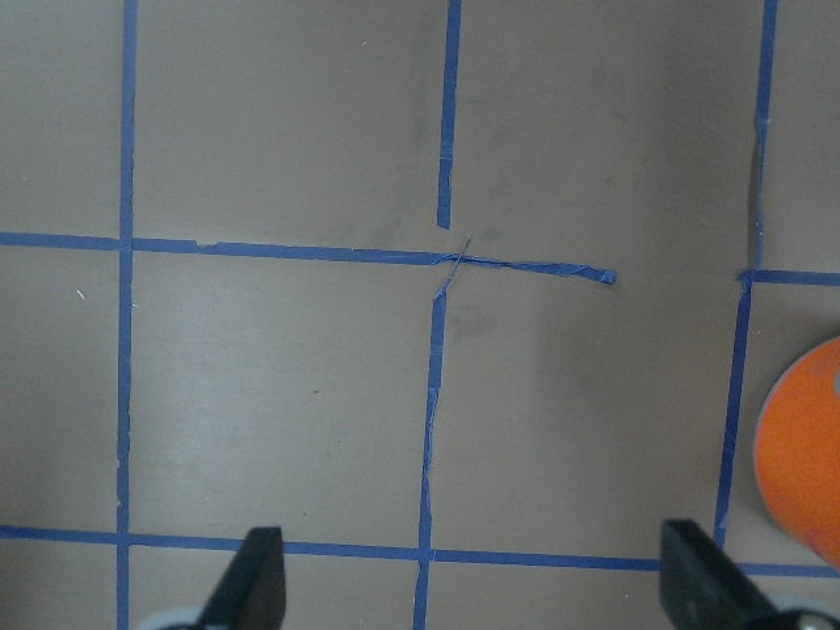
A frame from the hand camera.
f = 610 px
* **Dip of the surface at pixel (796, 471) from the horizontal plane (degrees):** 86
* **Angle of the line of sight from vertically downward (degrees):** 5
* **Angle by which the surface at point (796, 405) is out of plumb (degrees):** 3
